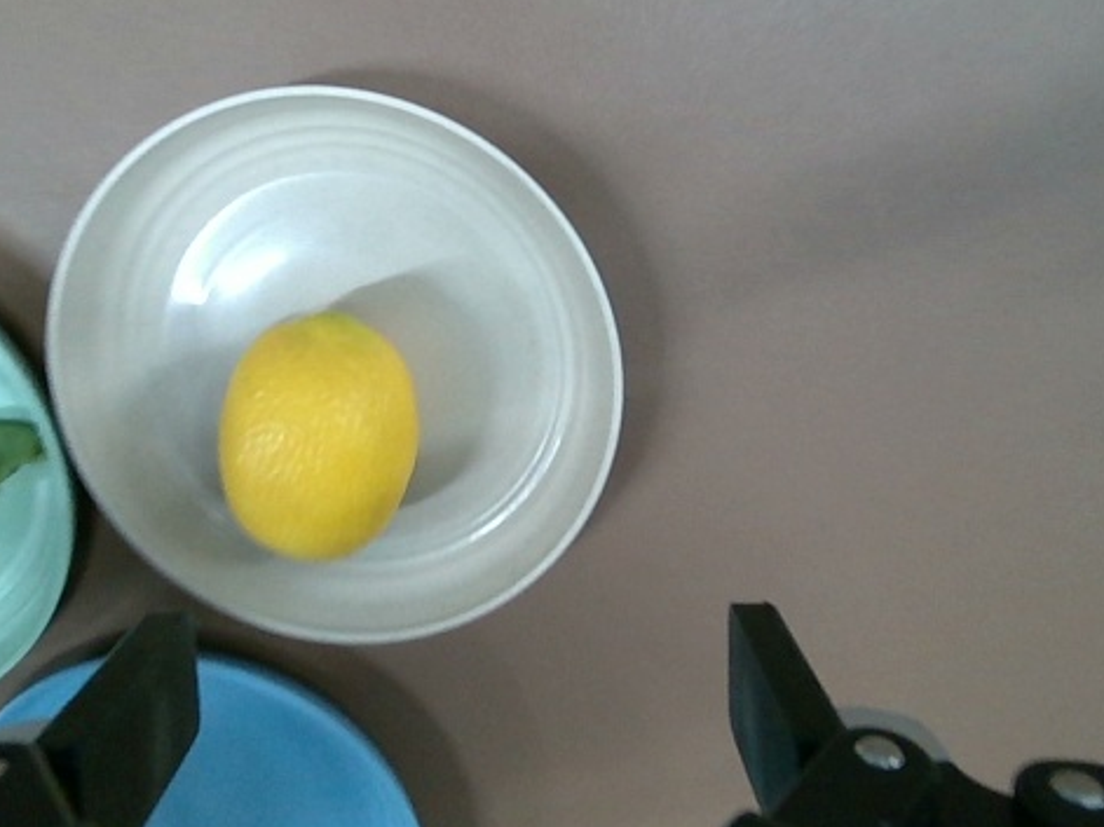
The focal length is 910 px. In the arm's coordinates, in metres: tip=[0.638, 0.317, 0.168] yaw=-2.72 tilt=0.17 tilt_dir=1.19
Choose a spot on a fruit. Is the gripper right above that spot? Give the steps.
Fruit: at (322, 434)
Going straight down, the gripper lands at: (540, 367)
Error right in the picture ≈ -0.061 m
Error up in the picture ≈ -0.008 m
Picture right, in the arm's axes = (cos(yaw), sin(yaw)) = (cos(-2.72), sin(-2.72)) = (-0.912, -0.409)
Picture up, in the arm's axes = (-sin(yaw), cos(yaw)) = (0.409, -0.912)
Move = error right × picture right + error up × picture up = -0.061 × (-0.912, -0.409) + (-0.008) × (0.409, -0.912) = (0.052, 0.032) m
Goal = tip + move = (0.638, 0.317) + (0.052, 0.032) = (0.690, 0.349) m
Distance to move = √(0.052² + 0.032²) = 0.061 m
Lined up (within 0.02 m)? 0.061 ≥ 0.02, so no
